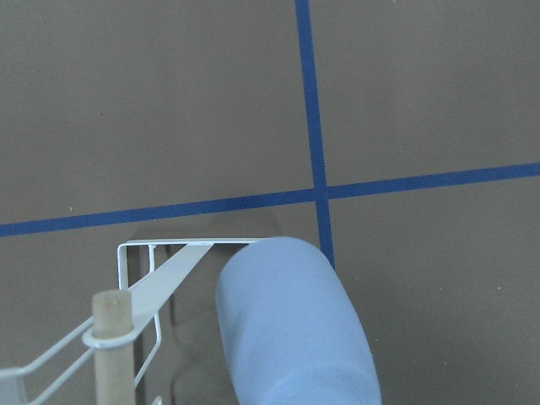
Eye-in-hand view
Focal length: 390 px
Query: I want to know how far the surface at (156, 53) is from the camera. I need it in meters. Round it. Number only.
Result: 0.31
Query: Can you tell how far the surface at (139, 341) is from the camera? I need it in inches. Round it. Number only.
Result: 13
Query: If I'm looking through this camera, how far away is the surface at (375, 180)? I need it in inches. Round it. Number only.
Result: 12
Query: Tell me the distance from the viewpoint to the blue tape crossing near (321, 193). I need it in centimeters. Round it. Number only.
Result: 31
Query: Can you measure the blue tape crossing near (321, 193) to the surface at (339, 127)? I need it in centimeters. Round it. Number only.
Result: 5
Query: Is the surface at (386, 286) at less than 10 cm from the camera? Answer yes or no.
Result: No.
